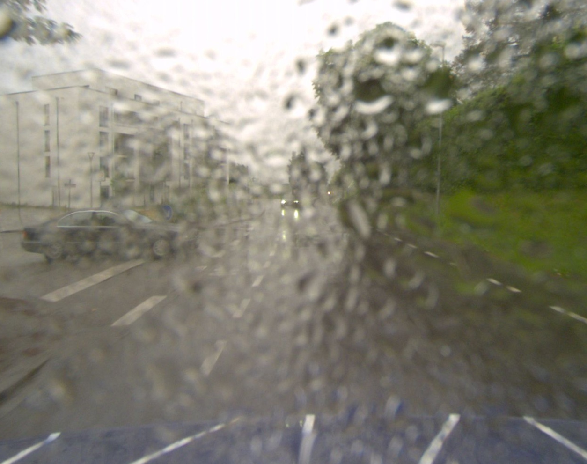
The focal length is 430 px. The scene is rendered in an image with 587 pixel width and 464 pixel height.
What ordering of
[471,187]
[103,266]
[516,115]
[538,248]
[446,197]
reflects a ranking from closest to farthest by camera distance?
[538,248], [103,266], [516,115], [471,187], [446,197]

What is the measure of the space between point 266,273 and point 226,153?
6632 centimetres

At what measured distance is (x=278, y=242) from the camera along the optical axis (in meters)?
16.0

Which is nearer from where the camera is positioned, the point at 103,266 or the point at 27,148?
the point at 103,266

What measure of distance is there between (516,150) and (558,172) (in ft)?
8.60

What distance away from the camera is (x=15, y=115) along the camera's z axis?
50.6 meters

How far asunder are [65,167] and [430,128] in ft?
140

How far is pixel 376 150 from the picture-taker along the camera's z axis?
33881 millimetres

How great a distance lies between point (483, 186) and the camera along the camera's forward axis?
17774mm

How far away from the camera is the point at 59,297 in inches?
316

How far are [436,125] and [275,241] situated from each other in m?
12.3

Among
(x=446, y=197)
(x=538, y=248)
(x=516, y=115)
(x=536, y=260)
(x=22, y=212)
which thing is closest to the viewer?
(x=536, y=260)

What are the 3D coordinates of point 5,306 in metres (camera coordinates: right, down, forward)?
(-4.86, 1.24, 7.56)

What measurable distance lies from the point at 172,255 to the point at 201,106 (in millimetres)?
62122

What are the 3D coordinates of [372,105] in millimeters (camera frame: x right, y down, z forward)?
(5500, -8723, 28556)

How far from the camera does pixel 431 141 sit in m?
23.8

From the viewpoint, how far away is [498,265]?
9.93m

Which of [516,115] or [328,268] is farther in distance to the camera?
[516,115]

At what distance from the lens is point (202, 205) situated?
85.5 feet

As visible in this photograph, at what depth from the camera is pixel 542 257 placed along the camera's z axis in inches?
354

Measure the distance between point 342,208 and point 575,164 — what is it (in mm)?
33308

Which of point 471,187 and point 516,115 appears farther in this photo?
point 471,187

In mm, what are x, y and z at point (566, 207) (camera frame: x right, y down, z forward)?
(7629, -698, 11526)
